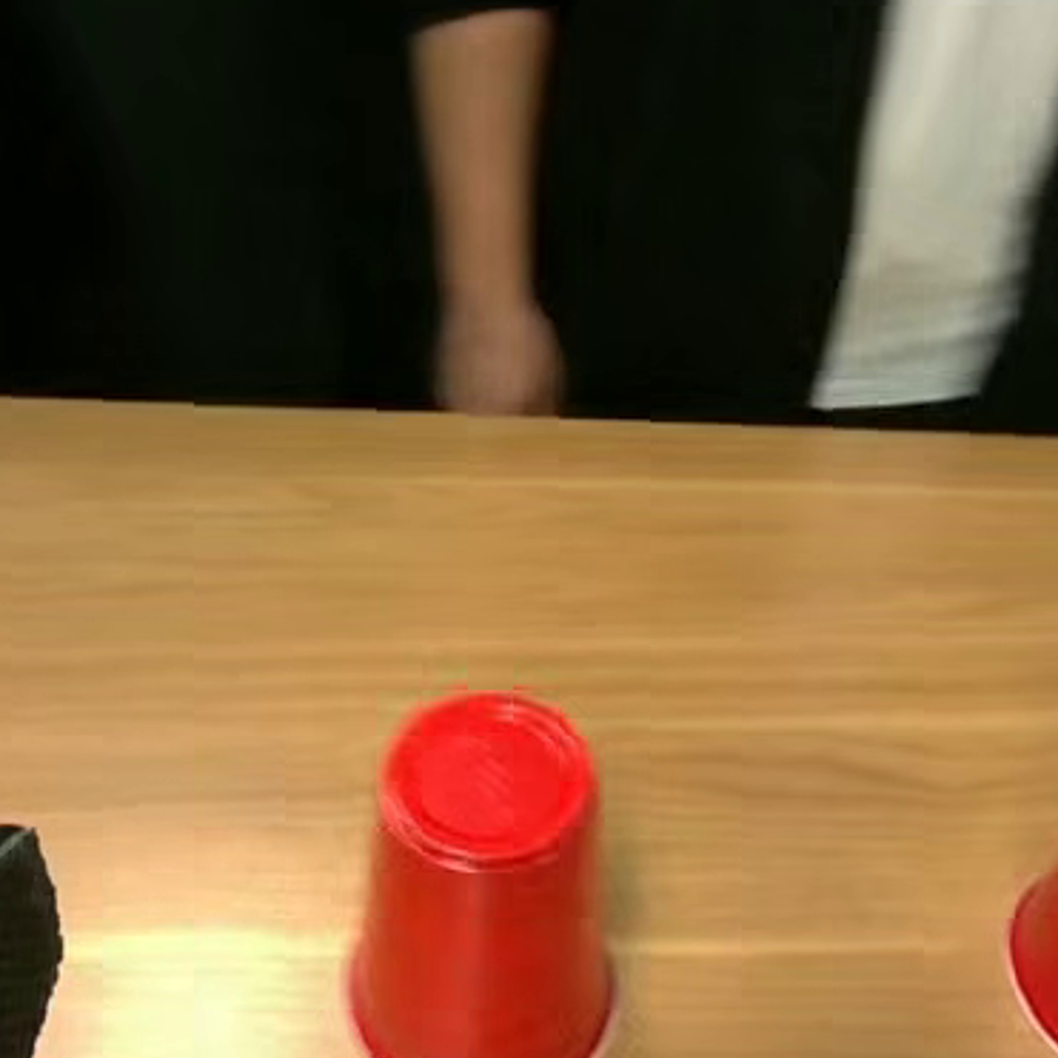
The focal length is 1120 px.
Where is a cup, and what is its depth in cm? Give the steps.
Location: (480, 971)
Edges: (369, 905), (597, 905)
Size in the image = 597 - 369 = 228 px
Actual size ~ 6.8 cm
Depth = focal length * actual size / size in the image = 1120 * 6.8 / 228 = 33.4 cm
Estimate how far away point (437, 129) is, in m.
0.637
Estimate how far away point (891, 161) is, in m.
0.630
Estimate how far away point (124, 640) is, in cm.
50.4
